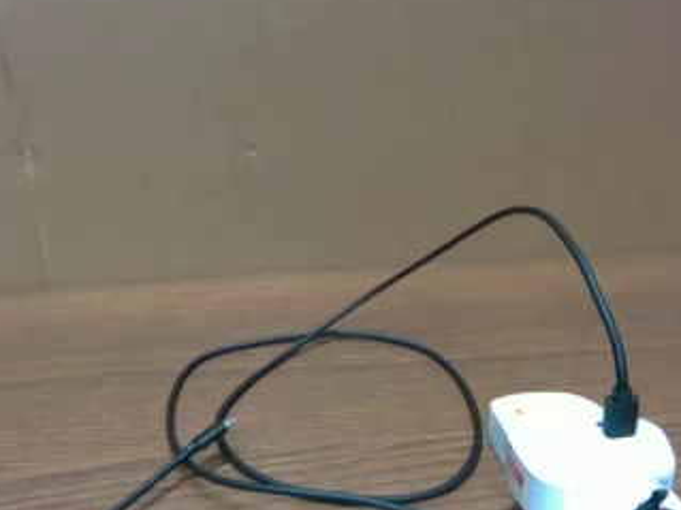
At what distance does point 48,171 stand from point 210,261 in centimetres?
15.9

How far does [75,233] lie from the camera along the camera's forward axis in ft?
1.966

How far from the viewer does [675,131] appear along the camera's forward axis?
636 mm

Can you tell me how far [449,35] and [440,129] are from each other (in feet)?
0.248

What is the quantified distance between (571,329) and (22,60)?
476 mm

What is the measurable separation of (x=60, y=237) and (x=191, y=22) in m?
0.218

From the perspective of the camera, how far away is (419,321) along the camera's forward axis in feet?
1.775

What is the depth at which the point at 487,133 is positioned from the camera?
616 millimetres

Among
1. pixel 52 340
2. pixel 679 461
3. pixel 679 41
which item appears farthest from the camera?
pixel 679 41

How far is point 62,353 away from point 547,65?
45.5cm

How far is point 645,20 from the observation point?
598mm

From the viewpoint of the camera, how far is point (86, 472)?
14.81 inches

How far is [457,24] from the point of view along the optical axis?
58.1 centimetres

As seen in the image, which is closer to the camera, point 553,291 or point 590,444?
point 590,444

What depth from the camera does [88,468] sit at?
380 millimetres

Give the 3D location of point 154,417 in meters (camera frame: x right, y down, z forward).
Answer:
(-0.118, 0.103, 0.425)

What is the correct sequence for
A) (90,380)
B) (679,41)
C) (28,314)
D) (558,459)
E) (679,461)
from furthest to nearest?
(679,41)
(28,314)
(90,380)
(679,461)
(558,459)

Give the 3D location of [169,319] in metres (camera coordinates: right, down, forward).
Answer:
(-0.139, 0.052, 0.551)

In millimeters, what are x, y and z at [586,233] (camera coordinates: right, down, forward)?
(224, -18, 660)

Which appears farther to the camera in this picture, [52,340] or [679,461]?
[52,340]

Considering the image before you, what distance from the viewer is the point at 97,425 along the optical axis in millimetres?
417

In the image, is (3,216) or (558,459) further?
(3,216)

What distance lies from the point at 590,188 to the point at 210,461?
0.433m
